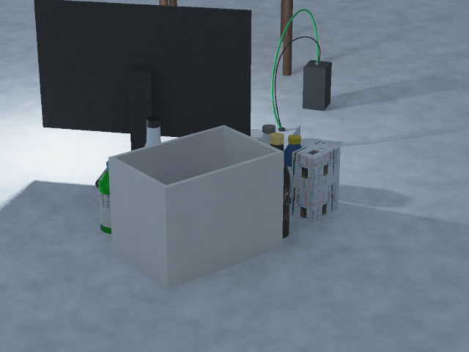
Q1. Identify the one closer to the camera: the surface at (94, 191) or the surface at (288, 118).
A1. The surface at (94, 191), by the look of it.

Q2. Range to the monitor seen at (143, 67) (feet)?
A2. 8.6 ft, roughly.

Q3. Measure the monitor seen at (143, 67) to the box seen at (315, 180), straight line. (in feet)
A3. Looks like 1.6 ft.

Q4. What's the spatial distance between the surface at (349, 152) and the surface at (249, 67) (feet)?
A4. 1.5 ft or so.

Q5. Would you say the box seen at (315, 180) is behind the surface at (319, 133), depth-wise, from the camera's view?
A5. no

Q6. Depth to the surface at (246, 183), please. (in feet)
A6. The surface at (246, 183) sits about 7.4 ft away.

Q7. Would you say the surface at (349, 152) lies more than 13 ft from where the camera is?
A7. no

